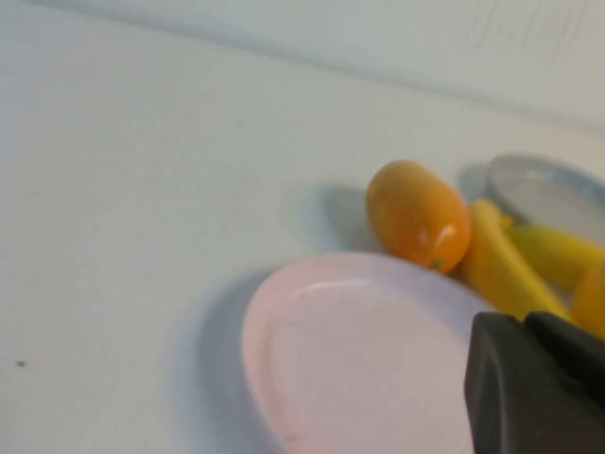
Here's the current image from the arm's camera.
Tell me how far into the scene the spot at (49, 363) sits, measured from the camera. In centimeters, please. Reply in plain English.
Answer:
Seen from the camera, the spot at (49, 363) lies at a depth of 27.3 cm.
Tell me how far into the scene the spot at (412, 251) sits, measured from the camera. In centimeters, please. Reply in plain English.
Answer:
Seen from the camera, the spot at (412, 251) lies at a depth of 39.5 cm.
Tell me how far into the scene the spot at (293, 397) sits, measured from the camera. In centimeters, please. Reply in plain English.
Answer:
Seen from the camera, the spot at (293, 397) lies at a depth of 28.8 cm.
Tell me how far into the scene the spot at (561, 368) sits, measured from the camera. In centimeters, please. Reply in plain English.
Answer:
Seen from the camera, the spot at (561, 368) lies at a depth of 8.8 cm.
